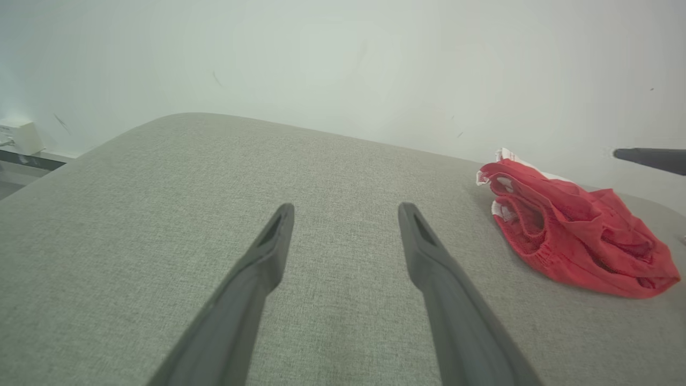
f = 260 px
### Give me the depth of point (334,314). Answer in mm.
188 millimetres.

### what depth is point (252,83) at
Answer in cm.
58.9 centimetres.

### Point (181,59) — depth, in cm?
56.7 centimetres.

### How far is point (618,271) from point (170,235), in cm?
40.0 centimetres.

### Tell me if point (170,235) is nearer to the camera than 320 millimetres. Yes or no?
Yes.

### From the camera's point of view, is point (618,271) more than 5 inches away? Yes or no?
Yes.

